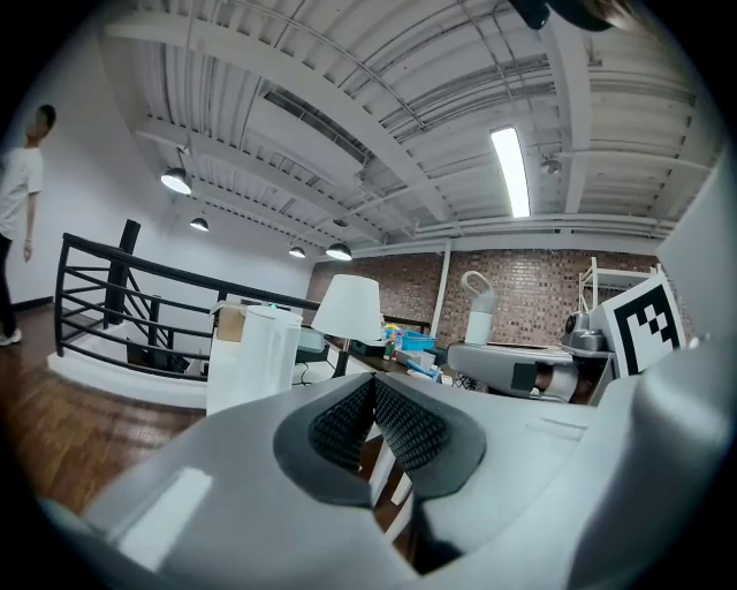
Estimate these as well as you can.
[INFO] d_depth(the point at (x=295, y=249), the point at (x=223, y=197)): 5.2 ft.
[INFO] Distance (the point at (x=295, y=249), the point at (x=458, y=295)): 14.1 ft.
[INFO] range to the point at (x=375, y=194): 8.0 ft.
